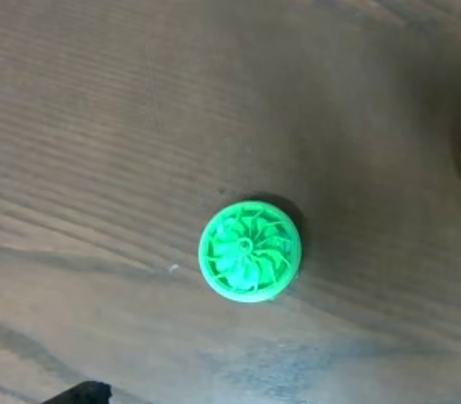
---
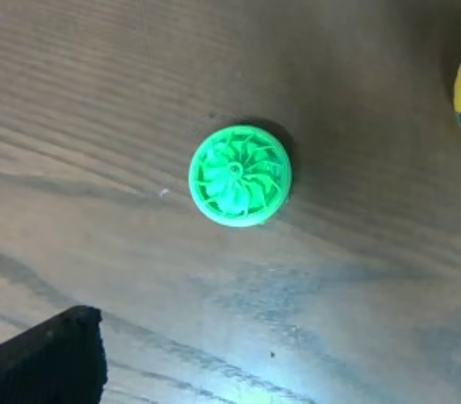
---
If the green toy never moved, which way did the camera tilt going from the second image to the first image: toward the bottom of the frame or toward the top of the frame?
toward the top of the frame
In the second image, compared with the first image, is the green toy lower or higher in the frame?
higher
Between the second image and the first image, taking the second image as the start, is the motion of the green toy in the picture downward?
yes
